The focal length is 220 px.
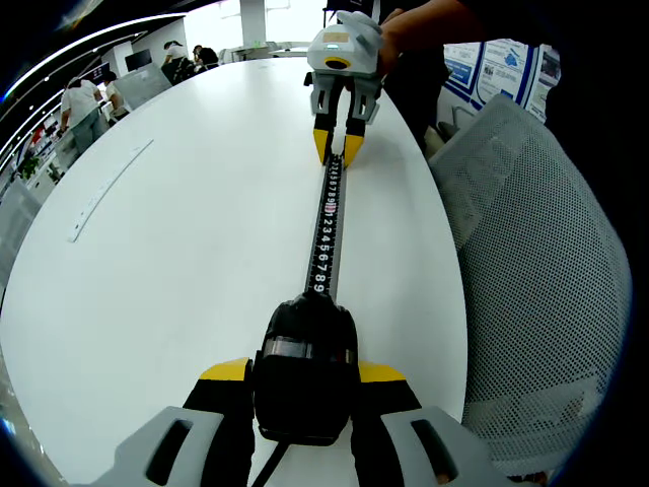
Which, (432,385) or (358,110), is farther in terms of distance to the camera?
(358,110)

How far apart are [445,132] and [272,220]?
140.7 centimetres

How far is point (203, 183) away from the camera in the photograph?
0.26 meters

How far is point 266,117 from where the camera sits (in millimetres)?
366

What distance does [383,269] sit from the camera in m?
0.20

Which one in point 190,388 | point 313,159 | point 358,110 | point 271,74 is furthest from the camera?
point 271,74

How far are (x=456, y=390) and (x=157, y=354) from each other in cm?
27.4

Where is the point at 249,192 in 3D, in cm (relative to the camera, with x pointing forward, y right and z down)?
(24.4, -7.7, -8.0)

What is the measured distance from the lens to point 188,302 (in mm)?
172

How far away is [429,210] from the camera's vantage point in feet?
0.79

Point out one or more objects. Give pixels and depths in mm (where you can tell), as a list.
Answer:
- case (305, 346): 86 mm
- blade (325, 228): 216 mm
- grey mesh chair (527, 264)

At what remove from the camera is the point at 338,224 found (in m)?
0.22

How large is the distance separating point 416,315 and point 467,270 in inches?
4.30

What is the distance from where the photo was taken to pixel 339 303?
17.9cm

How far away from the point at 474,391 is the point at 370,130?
16.98 inches

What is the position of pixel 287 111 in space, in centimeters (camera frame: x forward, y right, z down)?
(38.3, -5.7, -31.6)

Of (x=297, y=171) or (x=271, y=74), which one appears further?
(x=271, y=74)

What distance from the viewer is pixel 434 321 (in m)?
0.17
